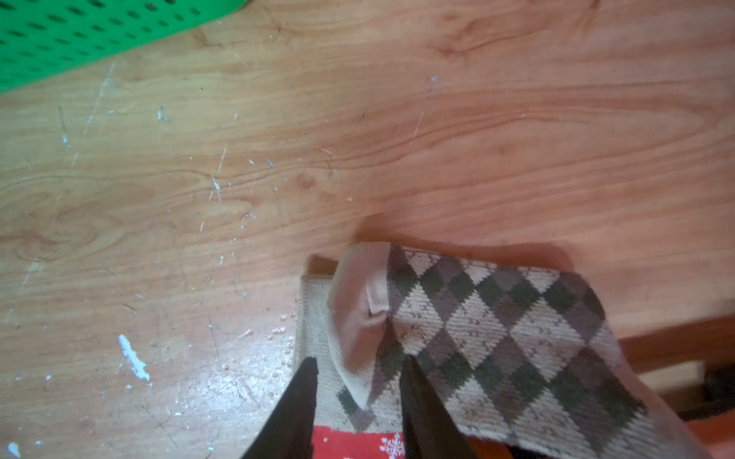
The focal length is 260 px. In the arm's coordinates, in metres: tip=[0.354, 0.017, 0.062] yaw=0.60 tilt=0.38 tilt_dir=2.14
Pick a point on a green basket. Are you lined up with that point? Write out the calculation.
Green basket: at (57, 35)
Where the gripper would land: (360, 329)
Offset right in the image ≈ -0.121 m
Offset up in the image ≈ 0.118 m
Image right, in the arm's axes = (cos(yaw), sin(yaw)) = (cos(0.60), sin(0.60)) = (0.825, 0.565)
Image up, in the arm's axes = (-sin(yaw), cos(yaw)) = (-0.565, 0.825)
Move = offset right * image right + offset up * image up = -0.121 * (0.825, 0.565) + 0.118 * (-0.565, 0.825) = (-0.166, 0.029) m
Goal = tip + move = (0.354, 0.017) + (-0.166, 0.029) = (0.188, 0.046) m
Distance to move = sqrt((-0.166)^2 + 0.029^2) = 0.169 m
Lined up (within 0.02 m)? 0.169 >= 0.02, so no
